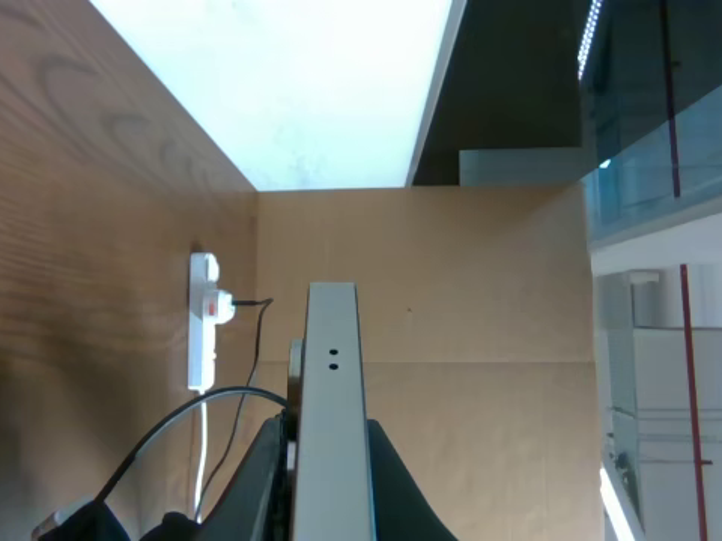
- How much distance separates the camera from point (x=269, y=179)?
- 111.2 cm
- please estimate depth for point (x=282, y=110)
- 72.7 cm
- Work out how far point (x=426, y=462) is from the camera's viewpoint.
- 108.0 cm
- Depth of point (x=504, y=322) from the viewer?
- 111.1 cm
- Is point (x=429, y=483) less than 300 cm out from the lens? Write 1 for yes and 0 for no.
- 1
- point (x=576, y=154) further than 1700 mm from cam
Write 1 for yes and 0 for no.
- 0
